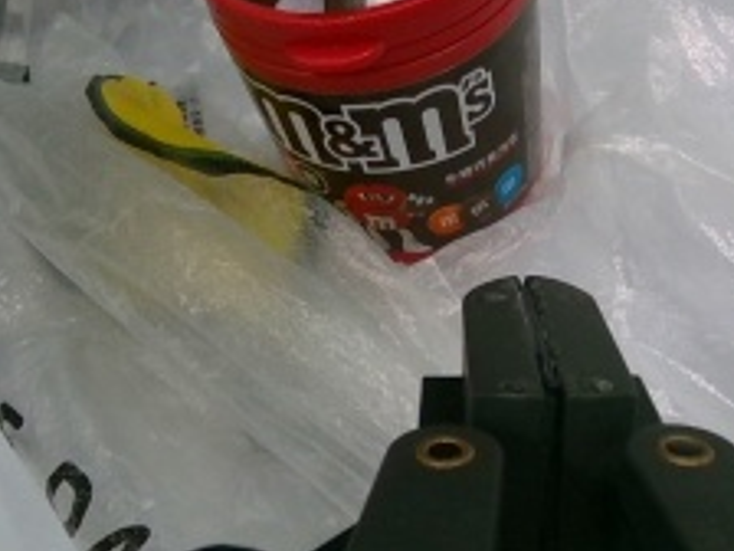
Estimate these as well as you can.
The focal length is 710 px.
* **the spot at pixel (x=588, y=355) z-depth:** 8.1 cm
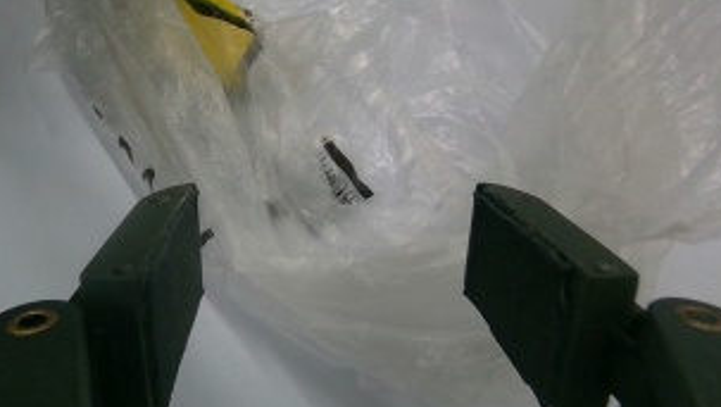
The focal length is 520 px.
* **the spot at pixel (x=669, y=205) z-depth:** 17.7 cm
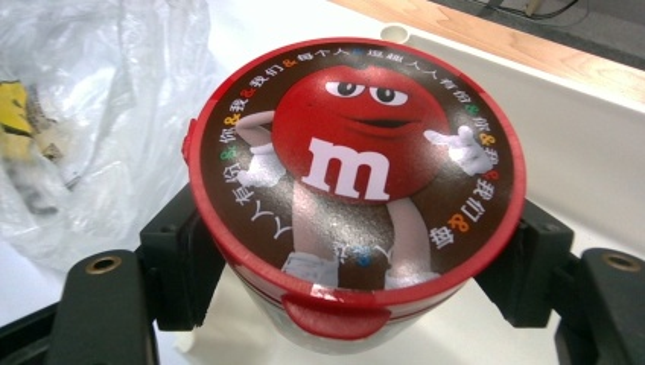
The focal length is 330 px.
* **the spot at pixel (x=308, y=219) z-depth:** 6.3 cm
